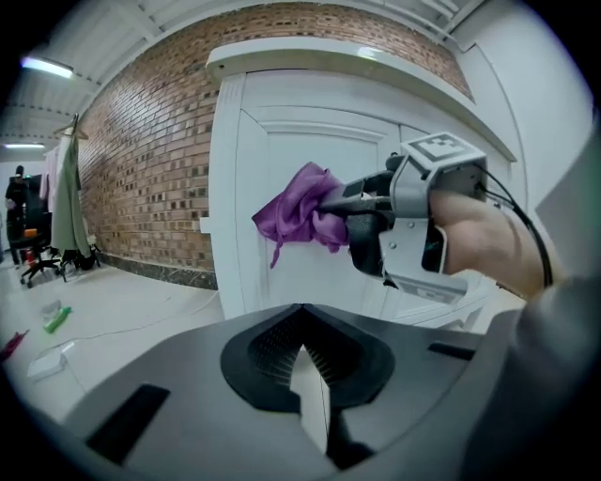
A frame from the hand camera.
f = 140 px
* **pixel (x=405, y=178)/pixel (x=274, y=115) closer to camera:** pixel (x=405, y=178)
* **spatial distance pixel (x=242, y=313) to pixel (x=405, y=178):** 0.335 m
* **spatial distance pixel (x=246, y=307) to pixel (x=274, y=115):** 0.357 m
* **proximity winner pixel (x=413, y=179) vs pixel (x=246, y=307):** pixel (x=413, y=179)
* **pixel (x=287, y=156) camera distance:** 0.206 m
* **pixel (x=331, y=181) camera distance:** 0.186 m
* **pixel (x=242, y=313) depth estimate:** 0.262 m
